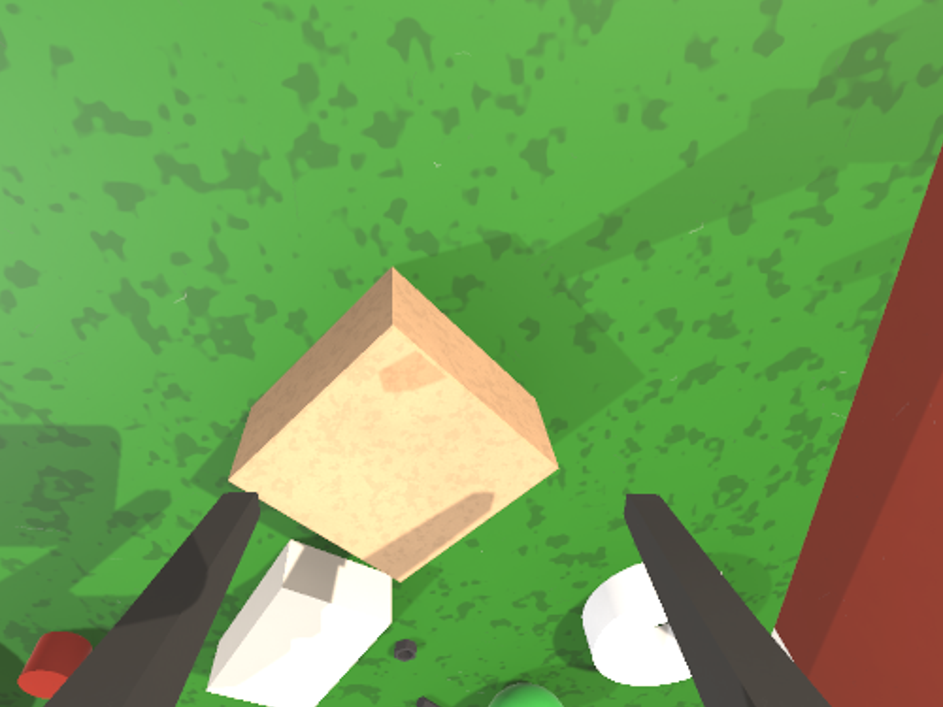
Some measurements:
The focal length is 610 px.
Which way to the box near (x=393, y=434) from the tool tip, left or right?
left
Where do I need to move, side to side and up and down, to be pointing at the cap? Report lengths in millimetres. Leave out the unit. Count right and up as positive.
(-159, -120)
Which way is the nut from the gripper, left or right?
left
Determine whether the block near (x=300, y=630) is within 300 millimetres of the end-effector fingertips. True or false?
true
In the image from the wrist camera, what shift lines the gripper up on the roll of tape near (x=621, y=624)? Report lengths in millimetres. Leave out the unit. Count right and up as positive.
(74, -114)
